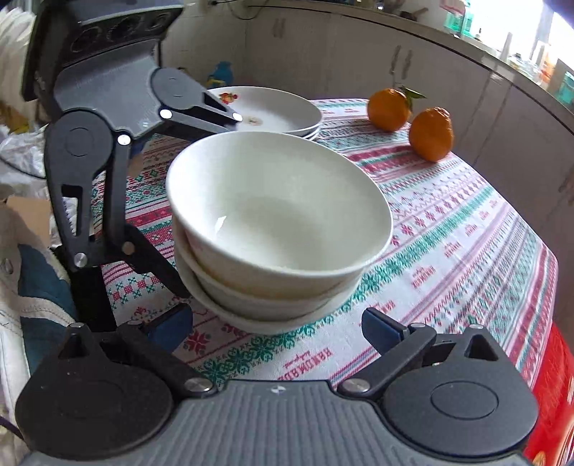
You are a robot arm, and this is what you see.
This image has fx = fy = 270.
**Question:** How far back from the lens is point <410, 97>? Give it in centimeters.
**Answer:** Roughly 36.9cm from the viewpoint.

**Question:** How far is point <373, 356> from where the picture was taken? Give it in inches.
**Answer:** Maybe 6.7in.

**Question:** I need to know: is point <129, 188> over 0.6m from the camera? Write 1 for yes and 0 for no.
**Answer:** 0

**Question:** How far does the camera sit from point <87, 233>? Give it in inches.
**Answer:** That's 4.2in.

